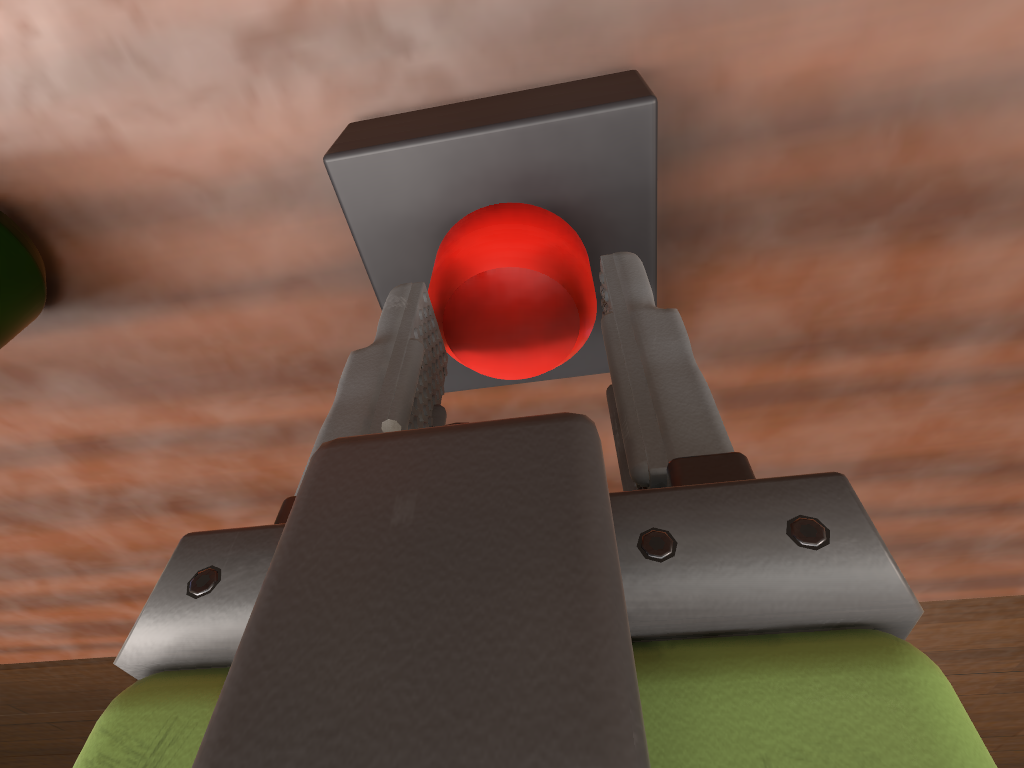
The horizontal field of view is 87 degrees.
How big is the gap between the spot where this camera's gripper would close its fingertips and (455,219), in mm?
42

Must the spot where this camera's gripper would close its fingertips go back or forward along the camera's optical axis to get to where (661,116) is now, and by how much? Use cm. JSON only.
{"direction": "forward", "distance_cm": 3.2}

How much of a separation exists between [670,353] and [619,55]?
0.121 m

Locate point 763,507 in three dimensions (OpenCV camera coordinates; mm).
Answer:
(32, 16, 69)

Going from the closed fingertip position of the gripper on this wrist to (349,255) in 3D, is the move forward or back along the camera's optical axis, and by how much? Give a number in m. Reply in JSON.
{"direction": "forward", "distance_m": 0.068}

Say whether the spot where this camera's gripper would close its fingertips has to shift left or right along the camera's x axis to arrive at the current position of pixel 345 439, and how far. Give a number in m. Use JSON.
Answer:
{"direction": "left", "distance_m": 0.020}

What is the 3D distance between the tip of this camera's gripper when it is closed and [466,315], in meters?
0.016

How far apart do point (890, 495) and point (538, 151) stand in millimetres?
308

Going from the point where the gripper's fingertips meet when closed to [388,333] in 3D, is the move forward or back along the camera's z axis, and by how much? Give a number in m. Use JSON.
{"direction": "back", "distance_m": 0.024}

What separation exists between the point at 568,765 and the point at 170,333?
0.908 ft

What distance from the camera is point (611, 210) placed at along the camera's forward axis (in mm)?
173

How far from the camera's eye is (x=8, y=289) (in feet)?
0.669

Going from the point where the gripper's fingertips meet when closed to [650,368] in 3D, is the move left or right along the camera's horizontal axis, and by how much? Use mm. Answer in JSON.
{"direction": "right", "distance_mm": 25}

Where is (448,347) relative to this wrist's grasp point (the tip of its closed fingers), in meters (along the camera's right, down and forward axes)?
(-0.022, 0.010, 0.016)

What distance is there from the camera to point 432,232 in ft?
0.585

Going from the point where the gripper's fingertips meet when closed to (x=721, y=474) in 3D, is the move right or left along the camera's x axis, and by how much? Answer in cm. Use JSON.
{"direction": "right", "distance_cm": 3.0}

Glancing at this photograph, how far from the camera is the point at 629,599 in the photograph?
0.063 metres

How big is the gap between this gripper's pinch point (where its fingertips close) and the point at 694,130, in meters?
0.099

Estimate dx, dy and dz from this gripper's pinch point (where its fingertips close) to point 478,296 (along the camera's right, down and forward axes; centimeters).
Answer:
(-1.2, -0.4, 0.1)

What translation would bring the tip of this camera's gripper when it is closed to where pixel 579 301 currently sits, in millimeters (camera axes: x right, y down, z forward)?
(18, -3, 5)
